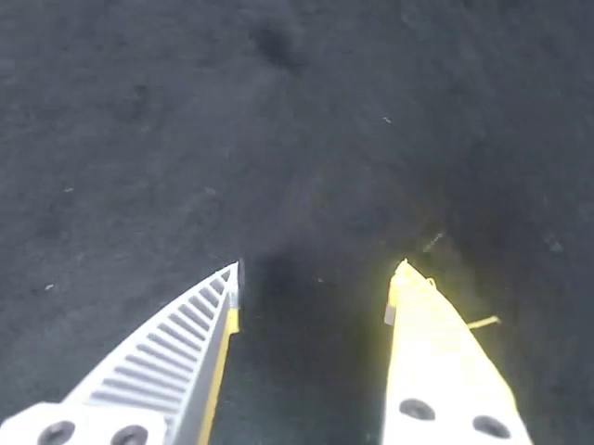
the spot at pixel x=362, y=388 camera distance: 145 millimeters
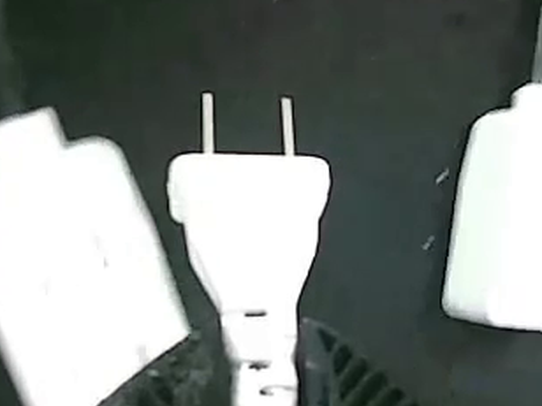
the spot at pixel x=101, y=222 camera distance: 149 millimeters
